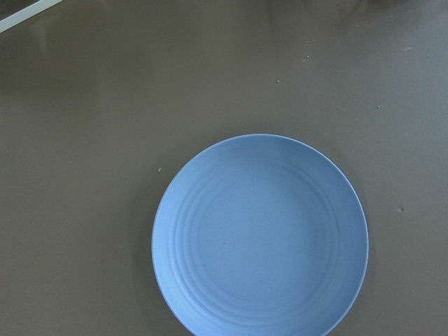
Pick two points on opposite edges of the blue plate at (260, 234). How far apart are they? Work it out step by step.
Physical span ≈ 22.8 cm
Edge pixels: (152, 234), (367, 234)
Span in pixels = 367 − 152 = 215 px
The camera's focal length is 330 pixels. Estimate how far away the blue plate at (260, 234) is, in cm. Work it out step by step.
Depth = focal length × physical span ÷ span in pixels = 330 × 22.8 ÷ 215 = 35.0 cm
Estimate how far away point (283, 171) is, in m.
0.358
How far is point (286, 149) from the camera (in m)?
0.352
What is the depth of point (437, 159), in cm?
38.5
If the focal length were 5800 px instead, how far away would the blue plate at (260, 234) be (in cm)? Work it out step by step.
Depth = focal length × physical span ÷ span in pixels = 5800 × 22.8 ÷ 215 = 615.1 cm
